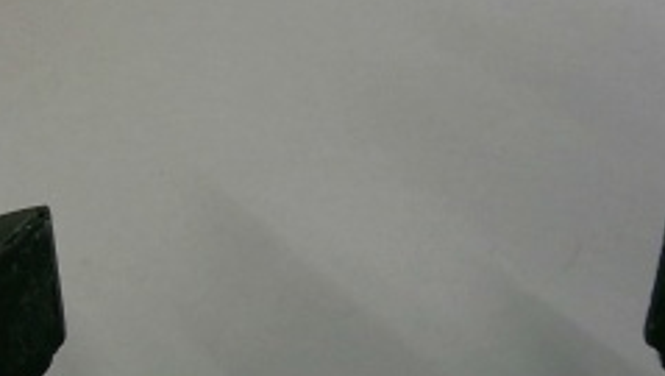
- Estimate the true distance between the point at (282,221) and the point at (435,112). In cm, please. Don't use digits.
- five centimetres
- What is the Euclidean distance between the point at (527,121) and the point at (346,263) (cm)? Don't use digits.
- six centimetres
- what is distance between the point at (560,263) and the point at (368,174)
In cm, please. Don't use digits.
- five centimetres
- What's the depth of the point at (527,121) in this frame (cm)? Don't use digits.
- fifteen centimetres
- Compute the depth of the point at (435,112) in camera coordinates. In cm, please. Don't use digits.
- fifteen centimetres
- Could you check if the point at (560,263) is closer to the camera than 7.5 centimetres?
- no
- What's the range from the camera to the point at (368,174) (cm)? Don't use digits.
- fourteen centimetres
